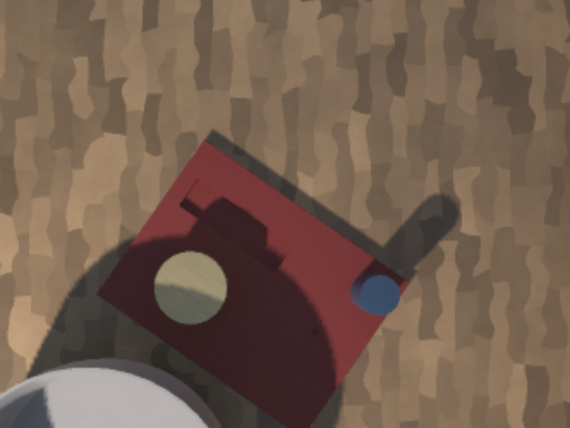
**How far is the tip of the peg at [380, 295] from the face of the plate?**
5.0 cm

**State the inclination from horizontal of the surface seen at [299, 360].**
0 degrees

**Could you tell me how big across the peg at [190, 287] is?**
5.4 cm

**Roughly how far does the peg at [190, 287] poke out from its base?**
3.6 cm

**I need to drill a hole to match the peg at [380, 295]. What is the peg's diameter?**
2.9 cm

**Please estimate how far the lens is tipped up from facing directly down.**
4 degrees

